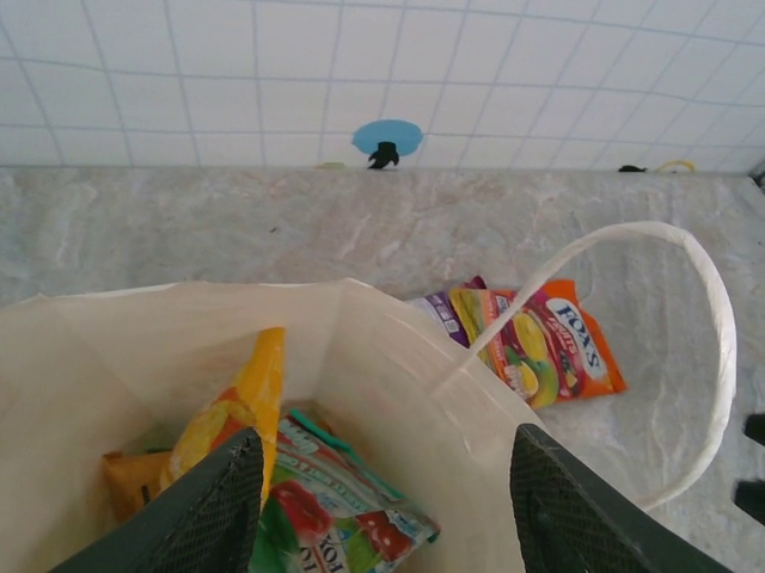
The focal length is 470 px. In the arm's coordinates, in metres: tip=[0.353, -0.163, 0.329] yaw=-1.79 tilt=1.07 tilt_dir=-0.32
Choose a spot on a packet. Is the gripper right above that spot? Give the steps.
Packet: at (330, 518)
Spot straight below the gripper: (323, 536)
Error right in the picture ≈ 0.003 m
Error up in the picture ≈ 0.009 m
Picture right, in the arm's axes = (cos(yaw), sin(yaw)) = (cos(-1.79), sin(-1.79)) = (-0.217, -0.976)
Picture up, in the arm's axes = (-sin(yaw), cos(yaw)) = (0.976, -0.217)
Move = error right * picture right + error up * picture up = 0.003 * (-0.217, -0.976) + 0.009 * (0.976, -0.217) = (0.008, -0.005) m
Target = tip + move = (0.353, -0.163) + (0.008, -0.005) = (0.361, -0.168) m
Distance to move = sqrt(0.008^2 + (-0.005)^2) = 0.009 m
Lined up (within 0.02 m)? 0.009 < 0.02, so yes
